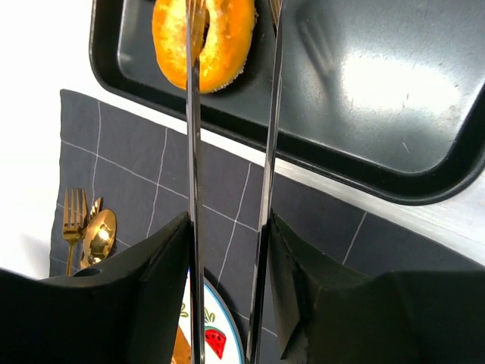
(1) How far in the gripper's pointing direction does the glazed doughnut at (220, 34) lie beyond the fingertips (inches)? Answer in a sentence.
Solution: In the pointing direction, the distance still to close between the jaws and the glazed doughnut at (220, 34) is 5.2 inches.
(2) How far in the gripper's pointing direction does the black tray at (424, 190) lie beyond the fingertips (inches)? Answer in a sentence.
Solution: In the pointing direction, the distance still to close between the jaws and the black tray at (424, 190) is 1.3 inches.
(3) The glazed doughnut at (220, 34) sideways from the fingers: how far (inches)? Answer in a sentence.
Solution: The sideways correction needed to align the end effector with the glazed doughnut at (220, 34) is 0.4 inches left.
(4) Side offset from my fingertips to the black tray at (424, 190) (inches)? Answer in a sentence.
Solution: Lining my fingers up with the black tray at (424, 190) takes a sideways move of 4.7 inches right.
